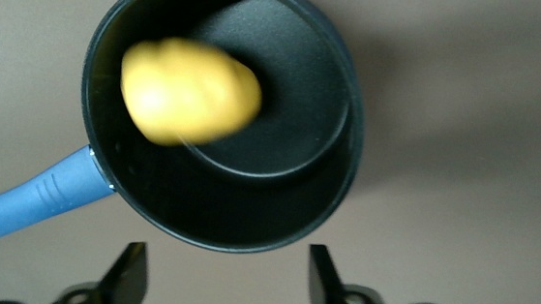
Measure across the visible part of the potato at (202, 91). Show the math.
Physical size ≈ 8.8 cm
Edge pixels: (122, 91), (261, 91)
Apparent size = 261 − 122 = 139 px
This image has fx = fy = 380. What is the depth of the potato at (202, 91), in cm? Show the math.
Distance from the camera = focal length × physical size ÷ apparent size = 380 × 8.8 ÷ 139 = 24.1 cm
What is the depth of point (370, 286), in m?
0.31
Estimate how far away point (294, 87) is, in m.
0.26
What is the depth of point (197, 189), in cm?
28.1
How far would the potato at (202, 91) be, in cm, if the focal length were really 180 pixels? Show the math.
Distance from the camera = focal length × physical size ÷ apparent size = 180 × 8.8 ÷ 139 = 11.4 cm
